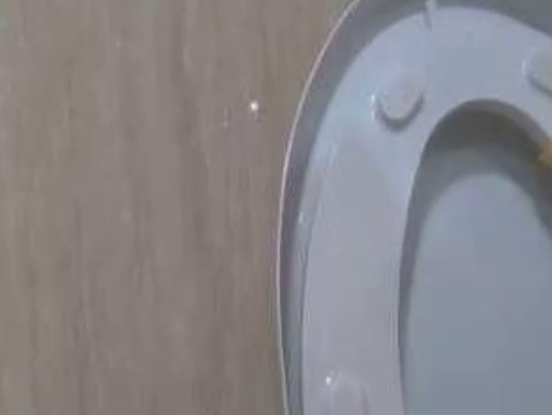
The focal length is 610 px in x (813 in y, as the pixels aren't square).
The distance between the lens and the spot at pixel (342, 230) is 537 mm.
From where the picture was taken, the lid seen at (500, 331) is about 594 mm away.
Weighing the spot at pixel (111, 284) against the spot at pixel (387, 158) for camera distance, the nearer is the spot at pixel (387, 158).
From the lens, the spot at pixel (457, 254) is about 596 mm away.
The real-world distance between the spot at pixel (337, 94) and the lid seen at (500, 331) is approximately 220 mm.
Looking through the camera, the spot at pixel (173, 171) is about 824 mm away.
